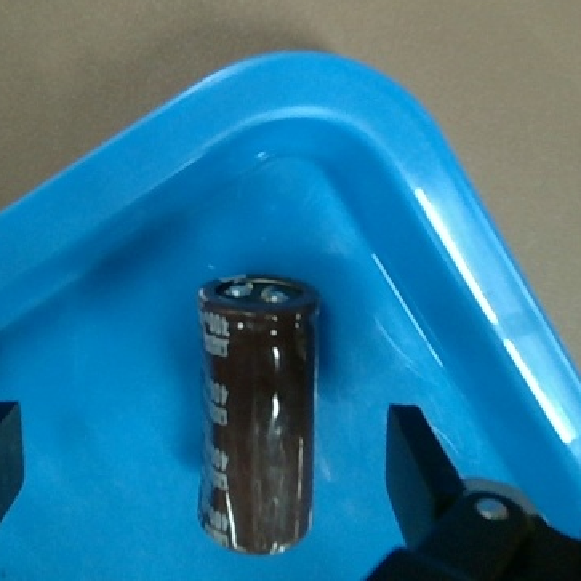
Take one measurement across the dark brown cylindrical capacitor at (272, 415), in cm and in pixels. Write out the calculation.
Actual size ~ 2.4 cm
Edge pixels: (207, 415), (312, 415)
Size in pixels = 312 - 207 = 105 px
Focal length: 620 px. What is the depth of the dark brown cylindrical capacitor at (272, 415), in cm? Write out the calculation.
Depth = focal length * actual size / size in pixels = 620 * 2.4 / 105 = 14.2 cm
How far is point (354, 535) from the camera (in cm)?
17.8
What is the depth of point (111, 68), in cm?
15.7
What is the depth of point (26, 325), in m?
0.165
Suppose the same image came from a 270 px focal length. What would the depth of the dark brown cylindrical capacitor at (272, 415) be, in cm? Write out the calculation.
Depth = focal length * actual size / size in pixels = 270 * 2.4 / 105 = 6.2 cm
